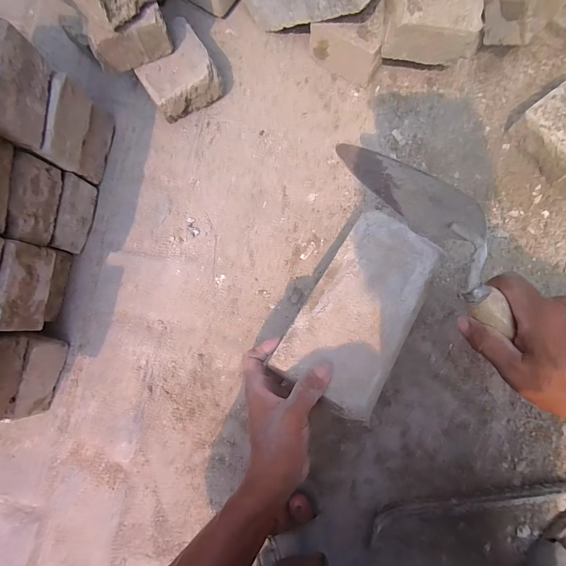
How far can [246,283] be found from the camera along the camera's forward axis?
0.487 m

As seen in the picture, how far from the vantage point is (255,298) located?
0.484 metres

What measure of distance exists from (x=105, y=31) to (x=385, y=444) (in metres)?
0.642

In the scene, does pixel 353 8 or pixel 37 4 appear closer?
pixel 353 8

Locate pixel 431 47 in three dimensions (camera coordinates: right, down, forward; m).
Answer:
(0.189, -0.299, 0.421)

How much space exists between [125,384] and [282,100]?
19.61 inches

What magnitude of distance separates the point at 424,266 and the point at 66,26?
60.2 centimetres

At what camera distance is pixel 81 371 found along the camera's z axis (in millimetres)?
470

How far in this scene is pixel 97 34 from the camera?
1.328 ft

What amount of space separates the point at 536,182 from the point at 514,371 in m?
0.364

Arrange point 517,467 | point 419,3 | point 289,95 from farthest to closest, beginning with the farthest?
point 289,95 → point 517,467 → point 419,3

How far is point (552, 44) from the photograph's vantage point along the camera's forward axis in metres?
0.487

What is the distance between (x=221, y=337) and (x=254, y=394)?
0.196 meters

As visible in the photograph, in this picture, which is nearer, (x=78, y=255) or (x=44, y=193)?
(x=44, y=193)

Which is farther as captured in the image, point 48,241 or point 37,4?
point 37,4

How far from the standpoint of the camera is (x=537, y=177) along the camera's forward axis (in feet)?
1.520

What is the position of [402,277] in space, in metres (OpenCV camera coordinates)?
(0.126, -0.005, 0.342)

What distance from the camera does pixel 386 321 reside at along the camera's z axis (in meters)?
0.321

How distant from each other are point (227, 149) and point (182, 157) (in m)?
0.072

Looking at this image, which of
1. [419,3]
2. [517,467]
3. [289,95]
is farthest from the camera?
[289,95]

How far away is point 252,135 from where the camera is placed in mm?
519

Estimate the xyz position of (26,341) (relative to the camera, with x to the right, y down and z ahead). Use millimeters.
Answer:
(-324, 75, 406)

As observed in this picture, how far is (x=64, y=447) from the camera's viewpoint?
0.457 m
